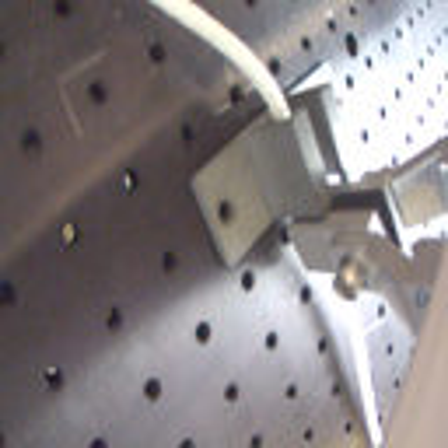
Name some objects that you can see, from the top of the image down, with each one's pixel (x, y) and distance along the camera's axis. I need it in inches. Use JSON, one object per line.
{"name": "white cable", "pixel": [260, 71], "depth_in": 4.7}
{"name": "silver metal block", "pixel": [274, 169], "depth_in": 5.3}

